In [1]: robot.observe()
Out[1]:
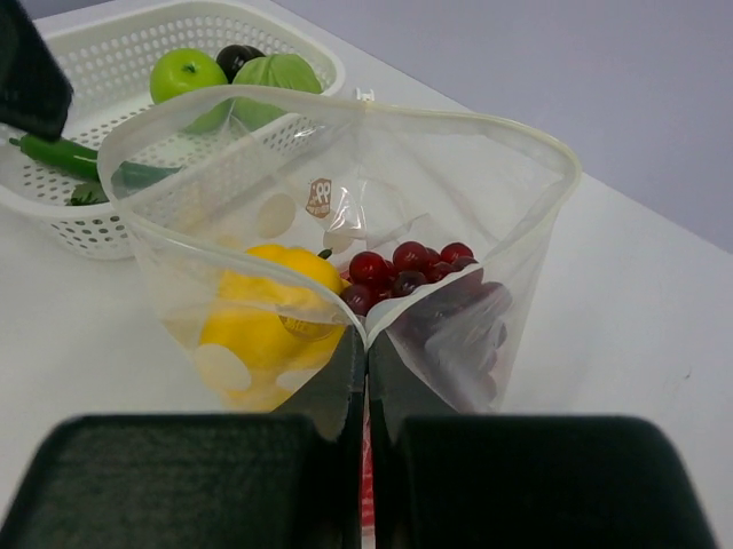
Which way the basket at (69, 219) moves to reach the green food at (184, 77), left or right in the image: right.
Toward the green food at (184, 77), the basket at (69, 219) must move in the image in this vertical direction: up.
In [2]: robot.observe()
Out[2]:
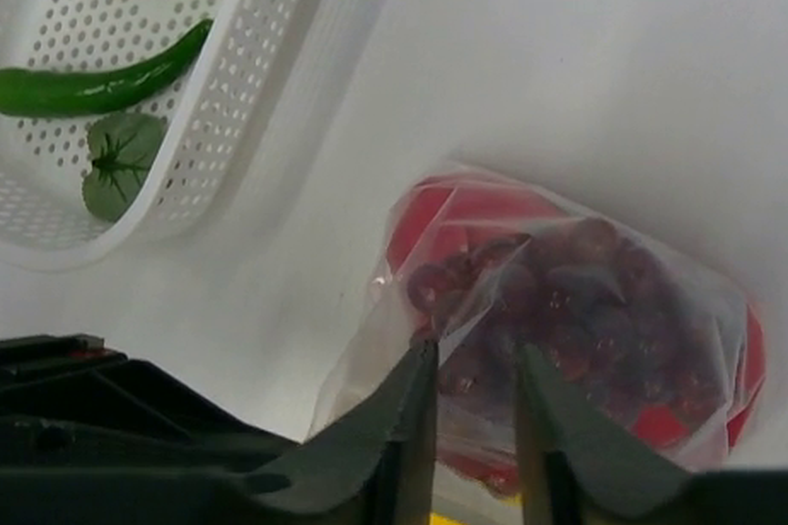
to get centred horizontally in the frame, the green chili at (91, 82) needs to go right.
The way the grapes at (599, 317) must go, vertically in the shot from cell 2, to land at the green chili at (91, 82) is up.
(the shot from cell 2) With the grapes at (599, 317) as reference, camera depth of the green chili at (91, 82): farther.
